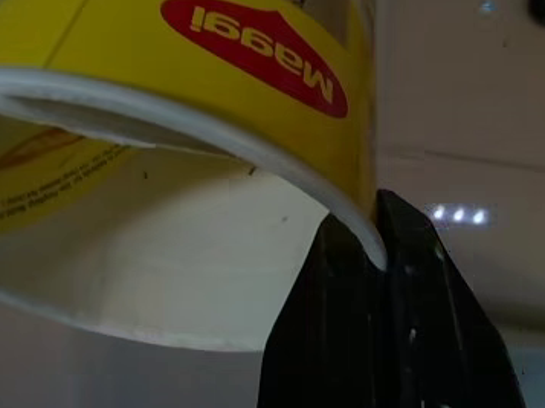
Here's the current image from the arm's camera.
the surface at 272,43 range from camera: 7.8 cm
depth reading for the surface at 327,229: 8.4 cm
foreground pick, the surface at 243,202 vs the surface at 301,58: The surface at 301,58
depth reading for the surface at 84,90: 6.5 cm
